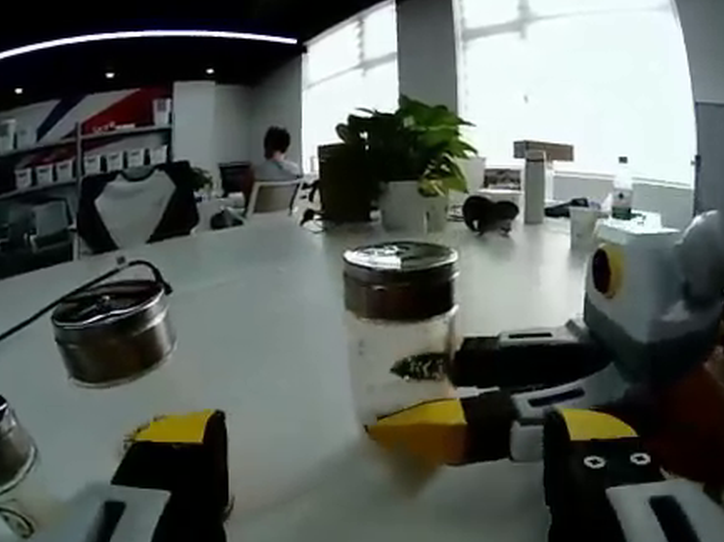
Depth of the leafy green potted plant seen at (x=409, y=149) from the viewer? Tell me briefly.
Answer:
The camera is 33.7 inches from the leafy green potted plant seen at (x=409, y=149).
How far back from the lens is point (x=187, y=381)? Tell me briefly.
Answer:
10.6 inches or so.
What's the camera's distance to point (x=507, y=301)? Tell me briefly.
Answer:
Somewhere near 16.1 inches.
